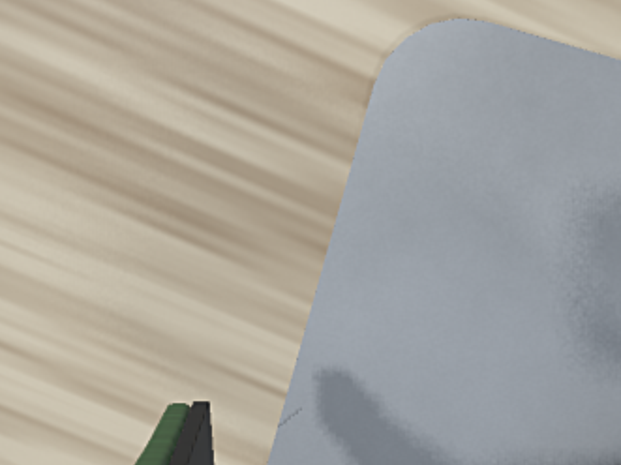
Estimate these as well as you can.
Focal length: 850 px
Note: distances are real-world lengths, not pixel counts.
**What distance separates the spot at (501, 310) from the spot at (588, 60)?**
4.5 centimeters

**How far from the camera would you say the spot at (237, 449) is?**
16.5 centimeters

**Calculate the distance from the spot at (237, 449) to the spot at (197, 184).**
5.3 centimeters

**So how far away from us is the spot at (197, 184) in this picture?**
14.8 centimeters

**i need the depth for the spot at (445, 182)**
14.3 centimeters

**What's the range from the camera to the spot at (588, 60)?**
13.4 centimeters

